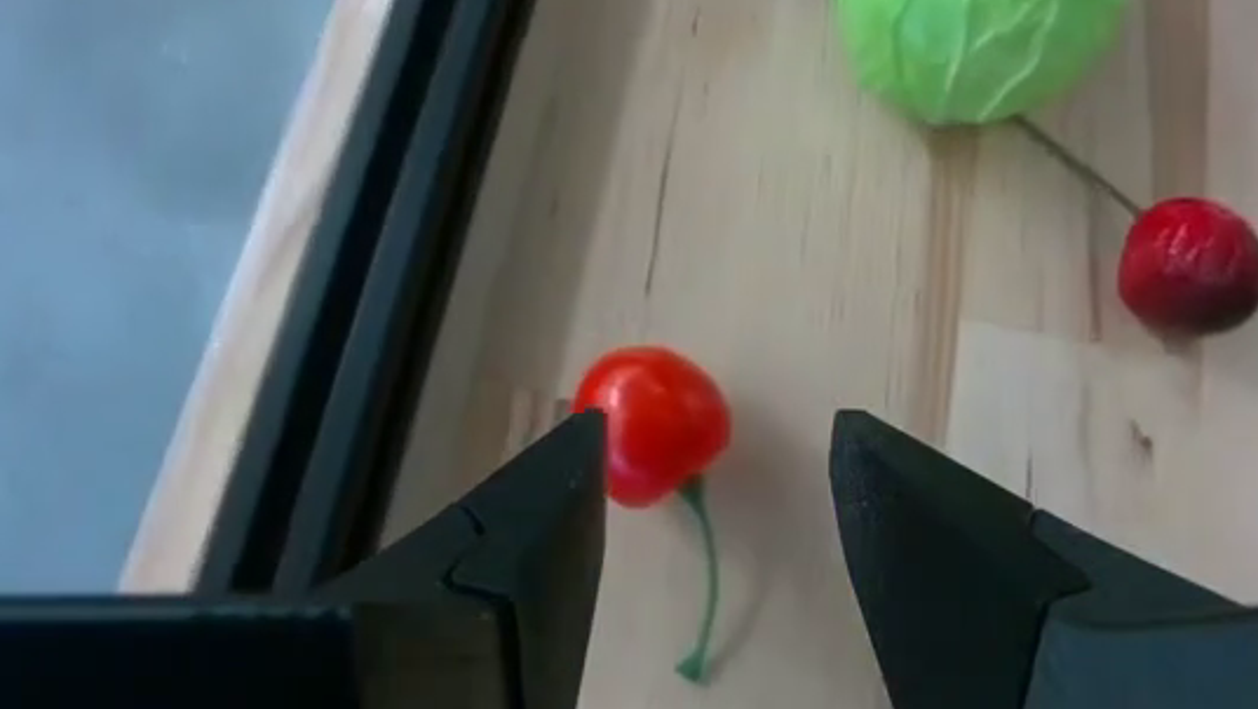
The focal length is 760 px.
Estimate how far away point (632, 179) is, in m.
0.145
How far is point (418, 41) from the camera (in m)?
0.139
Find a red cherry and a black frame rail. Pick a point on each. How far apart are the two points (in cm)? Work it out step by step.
Red cherry: at (1193, 264), depth ≈ 12.2 cm
Black frame rail: at (296, 524), depth ≈ 11.7 cm
Difference in the image plane ≈ 14.8 cm
Depth difference = 12.2 - 11.7 = 0.5 cm
Straight-line distance = sqrt(difference in the image plane^2 + depth difference^2) = sqrt(14.8^2 + 0.5^2) = 14.8 cm
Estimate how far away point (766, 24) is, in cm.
15.2
